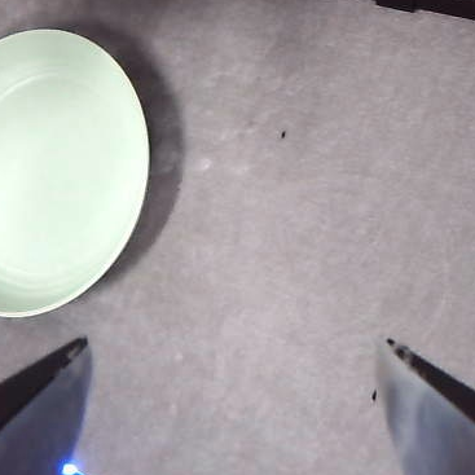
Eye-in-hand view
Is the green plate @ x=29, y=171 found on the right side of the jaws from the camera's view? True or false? False.
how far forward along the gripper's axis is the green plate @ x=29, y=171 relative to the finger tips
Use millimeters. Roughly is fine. 315 millimetres in the pointing direction.
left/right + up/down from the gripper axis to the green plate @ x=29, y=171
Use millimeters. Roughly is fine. It's 159 millimetres left and 36 millimetres down.
